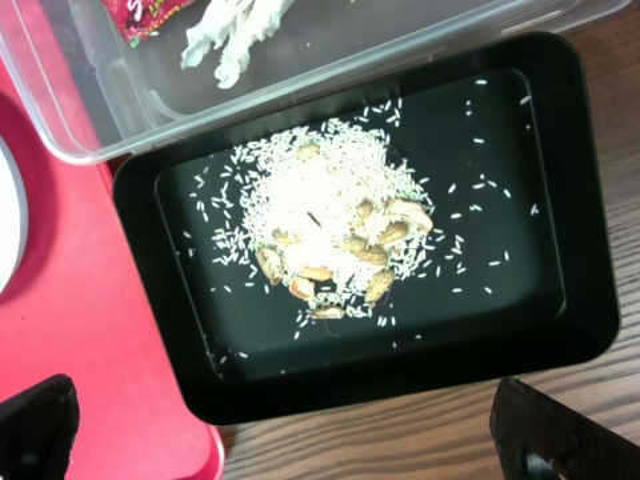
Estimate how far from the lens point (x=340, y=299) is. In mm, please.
Roughly 297 mm.

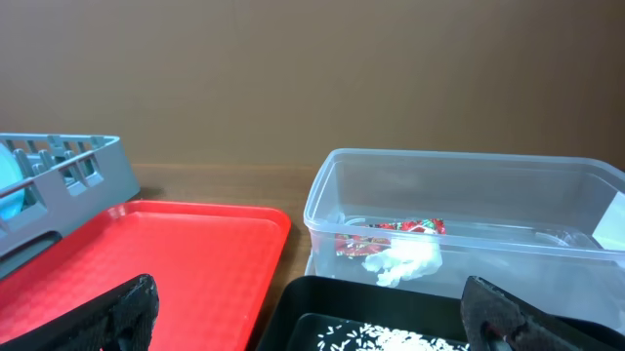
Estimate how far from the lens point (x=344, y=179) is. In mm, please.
Roughly 428 mm.

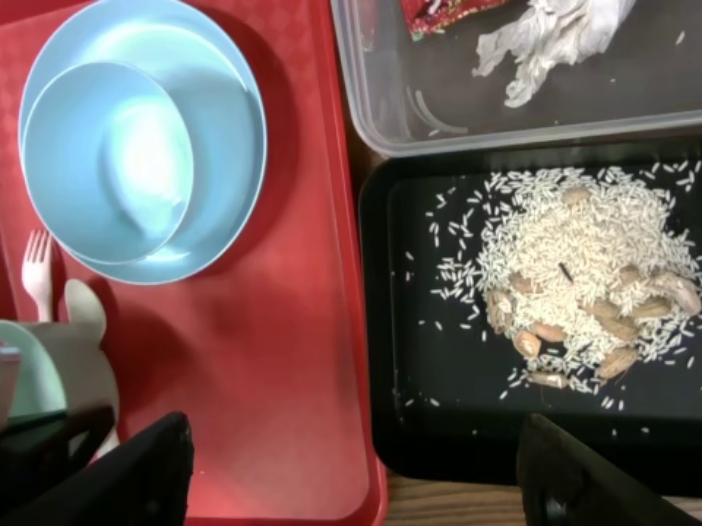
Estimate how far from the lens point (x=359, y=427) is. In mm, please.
Roughly 319 mm.

